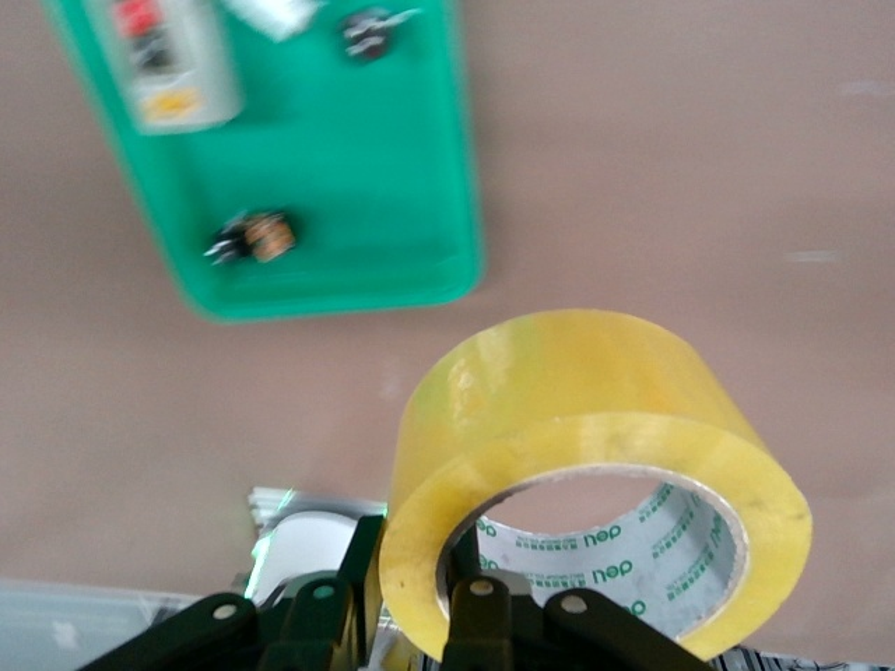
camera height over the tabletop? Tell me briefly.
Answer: The camera is at 43.1 cm.
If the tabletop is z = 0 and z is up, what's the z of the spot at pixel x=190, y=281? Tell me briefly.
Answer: Its height is 2.8 cm.
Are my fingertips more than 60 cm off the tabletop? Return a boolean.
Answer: False
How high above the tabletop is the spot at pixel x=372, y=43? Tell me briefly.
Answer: It's 4.7 cm up.
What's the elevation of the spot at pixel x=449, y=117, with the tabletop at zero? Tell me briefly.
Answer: It's 2.7 cm up.
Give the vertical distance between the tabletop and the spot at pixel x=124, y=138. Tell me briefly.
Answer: It's 2.8 cm up.
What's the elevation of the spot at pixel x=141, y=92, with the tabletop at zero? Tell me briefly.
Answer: It's 5.3 cm up.
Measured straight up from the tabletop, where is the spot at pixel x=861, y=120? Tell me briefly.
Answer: It's 0.0 cm up.
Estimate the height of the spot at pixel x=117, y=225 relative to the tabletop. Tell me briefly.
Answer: Its height is 0.0 cm.
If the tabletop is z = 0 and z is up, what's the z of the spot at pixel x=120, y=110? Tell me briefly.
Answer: It's 2.4 cm up.
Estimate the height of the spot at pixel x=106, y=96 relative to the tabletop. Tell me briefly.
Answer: Its height is 2.8 cm.
